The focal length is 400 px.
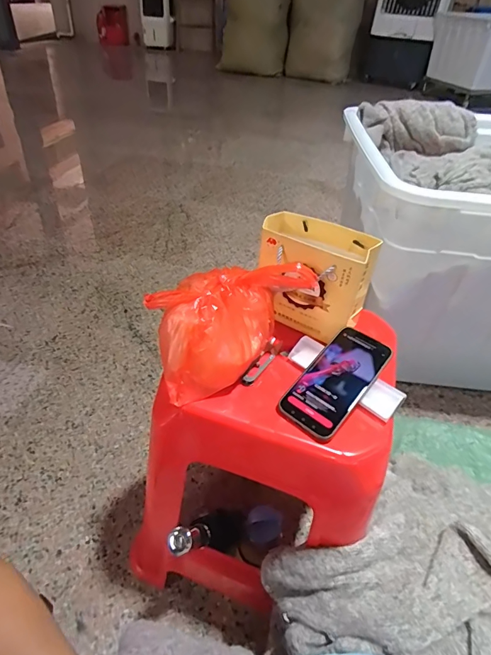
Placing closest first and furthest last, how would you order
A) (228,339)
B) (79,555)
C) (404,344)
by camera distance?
1. (228,339)
2. (79,555)
3. (404,344)

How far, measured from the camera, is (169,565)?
28.05 inches

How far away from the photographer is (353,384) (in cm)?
50.8

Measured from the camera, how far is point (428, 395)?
1.18 m

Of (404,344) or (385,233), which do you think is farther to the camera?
(404,344)

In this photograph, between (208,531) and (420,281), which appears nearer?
(208,531)

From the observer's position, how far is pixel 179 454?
668 mm

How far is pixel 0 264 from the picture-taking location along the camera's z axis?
55.59 inches

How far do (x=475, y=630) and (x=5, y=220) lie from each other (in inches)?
75.46

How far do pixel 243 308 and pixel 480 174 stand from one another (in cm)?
103.6

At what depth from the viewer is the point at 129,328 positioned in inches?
49.76

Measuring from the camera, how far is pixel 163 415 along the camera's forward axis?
54.4 cm

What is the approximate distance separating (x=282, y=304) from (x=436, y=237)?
457 mm

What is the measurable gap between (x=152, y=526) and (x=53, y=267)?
3.610 ft

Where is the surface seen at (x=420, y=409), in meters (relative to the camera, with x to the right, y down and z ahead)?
(0.481, 0.226, 1.132)

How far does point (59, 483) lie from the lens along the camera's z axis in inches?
34.50

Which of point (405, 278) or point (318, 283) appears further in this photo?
point (405, 278)

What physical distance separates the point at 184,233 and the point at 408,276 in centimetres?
105.1

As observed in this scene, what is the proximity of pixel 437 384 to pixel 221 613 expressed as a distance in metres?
0.82

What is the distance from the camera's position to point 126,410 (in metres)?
1.04

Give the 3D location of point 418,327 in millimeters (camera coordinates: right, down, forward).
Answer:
(430, -2, 1020)

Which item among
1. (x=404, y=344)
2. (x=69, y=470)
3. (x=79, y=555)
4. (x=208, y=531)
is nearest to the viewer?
(x=208, y=531)

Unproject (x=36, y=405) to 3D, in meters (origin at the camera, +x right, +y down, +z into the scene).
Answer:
(-0.552, 0.205, 1.013)
